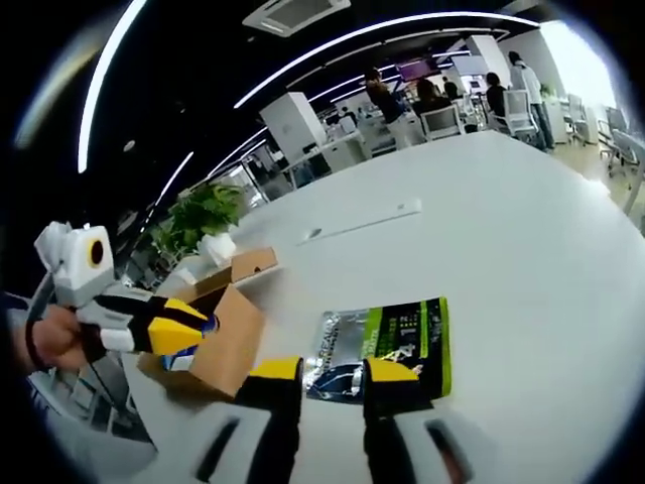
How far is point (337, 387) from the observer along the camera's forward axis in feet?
0.613

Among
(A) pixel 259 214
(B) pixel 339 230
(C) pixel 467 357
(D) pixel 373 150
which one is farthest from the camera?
(D) pixel 373 150

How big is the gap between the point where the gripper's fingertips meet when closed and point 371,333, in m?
0.103

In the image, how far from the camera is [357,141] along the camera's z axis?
3021 millimetres

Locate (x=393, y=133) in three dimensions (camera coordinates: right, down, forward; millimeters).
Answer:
(764, -1563, 2224)

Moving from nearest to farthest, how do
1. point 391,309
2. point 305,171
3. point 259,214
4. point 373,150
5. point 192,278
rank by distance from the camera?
point 391,309 < point 192,278 < point 259,214 < point 373,150 < point 305,171

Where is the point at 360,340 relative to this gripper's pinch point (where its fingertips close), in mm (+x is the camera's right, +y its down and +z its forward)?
(20, 34, 94)

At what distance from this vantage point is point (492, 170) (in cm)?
35.5

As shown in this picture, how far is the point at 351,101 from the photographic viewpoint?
5015mm

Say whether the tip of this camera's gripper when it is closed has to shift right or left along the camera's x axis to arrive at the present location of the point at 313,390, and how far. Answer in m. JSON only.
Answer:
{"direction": "left", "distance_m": 0.030}

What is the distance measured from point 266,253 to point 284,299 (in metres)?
0.106

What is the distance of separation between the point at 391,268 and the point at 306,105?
19.980 feet

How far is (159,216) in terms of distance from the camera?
4.494 m

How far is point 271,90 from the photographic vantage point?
3749mm

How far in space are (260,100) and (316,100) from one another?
76.95 inches

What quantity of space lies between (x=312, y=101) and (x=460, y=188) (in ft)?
21.685

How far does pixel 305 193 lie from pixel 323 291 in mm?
696

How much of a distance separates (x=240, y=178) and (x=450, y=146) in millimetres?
6270

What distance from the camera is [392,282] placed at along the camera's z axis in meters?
0.271

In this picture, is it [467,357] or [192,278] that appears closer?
[467,357]

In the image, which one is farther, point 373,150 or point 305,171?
point 305,171

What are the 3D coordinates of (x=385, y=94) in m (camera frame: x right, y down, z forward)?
(0.610, -1.885, 1.826)

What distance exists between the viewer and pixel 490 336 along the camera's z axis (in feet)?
0.490

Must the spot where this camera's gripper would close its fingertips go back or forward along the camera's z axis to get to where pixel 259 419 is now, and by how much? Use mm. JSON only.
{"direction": "back", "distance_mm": 72}

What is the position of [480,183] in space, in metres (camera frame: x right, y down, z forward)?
(0.309, -0.160, 0.344)

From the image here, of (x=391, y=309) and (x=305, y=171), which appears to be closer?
(x=391, y=309)

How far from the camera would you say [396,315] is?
22.6cm
